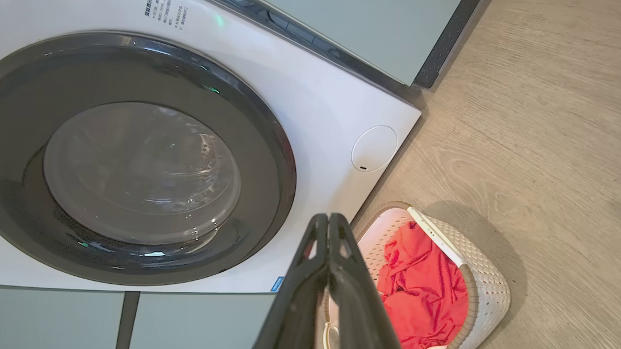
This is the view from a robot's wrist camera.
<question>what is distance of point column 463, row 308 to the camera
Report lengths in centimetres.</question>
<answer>39.0 centimetres</answer>
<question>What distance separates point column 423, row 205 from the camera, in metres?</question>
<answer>0.570 metres</answer>
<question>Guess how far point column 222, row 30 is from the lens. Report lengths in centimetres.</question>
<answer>40.6 centimetres</answer>
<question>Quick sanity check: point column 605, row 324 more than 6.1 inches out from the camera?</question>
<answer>yes</answer>
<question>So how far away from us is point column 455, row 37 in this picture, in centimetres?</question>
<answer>54.3 centimetres</answer>
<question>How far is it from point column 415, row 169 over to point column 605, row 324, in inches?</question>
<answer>15.0 inches</answer>
